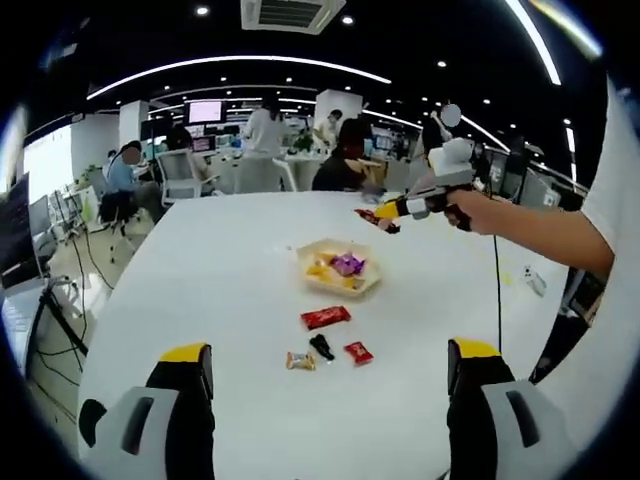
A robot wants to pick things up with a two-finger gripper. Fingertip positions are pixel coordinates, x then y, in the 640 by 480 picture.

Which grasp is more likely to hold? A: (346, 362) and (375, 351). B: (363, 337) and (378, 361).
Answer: A

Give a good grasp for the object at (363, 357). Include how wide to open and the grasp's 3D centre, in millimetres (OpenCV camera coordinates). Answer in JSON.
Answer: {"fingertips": [[351, 341], [363, 366]], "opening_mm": 51, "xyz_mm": [47, 164, 290]}

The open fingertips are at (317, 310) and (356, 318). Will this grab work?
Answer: No

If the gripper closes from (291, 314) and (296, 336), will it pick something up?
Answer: No

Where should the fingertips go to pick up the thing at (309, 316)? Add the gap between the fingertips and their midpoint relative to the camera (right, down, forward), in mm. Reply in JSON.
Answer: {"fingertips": [[319, 306], [331, 331]], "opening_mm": 61, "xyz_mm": [-1, 126, 352]}

